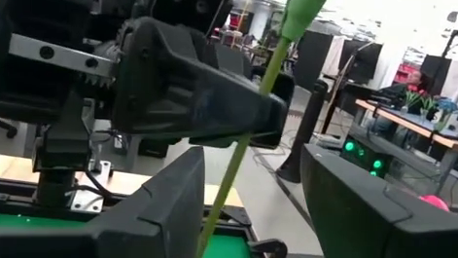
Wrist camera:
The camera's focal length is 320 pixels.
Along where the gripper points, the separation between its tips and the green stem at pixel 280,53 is 2.8 cm.
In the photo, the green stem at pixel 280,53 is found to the right of the gripper.
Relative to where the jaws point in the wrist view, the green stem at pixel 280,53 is 3.2 cm up.
